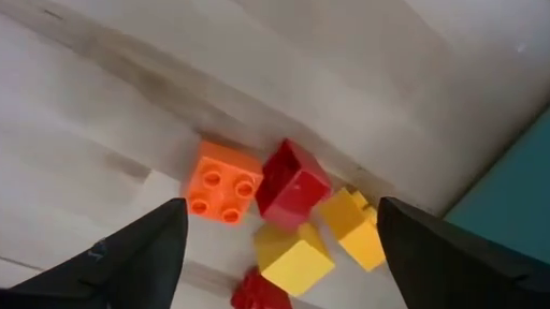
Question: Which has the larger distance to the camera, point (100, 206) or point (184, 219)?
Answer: point (100, 206)

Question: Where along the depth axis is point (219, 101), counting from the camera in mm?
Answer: 166

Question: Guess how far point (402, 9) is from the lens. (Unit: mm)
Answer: 165

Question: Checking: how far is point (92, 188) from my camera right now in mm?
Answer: 172

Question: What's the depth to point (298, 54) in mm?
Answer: 164

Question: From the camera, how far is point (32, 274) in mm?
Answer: 186

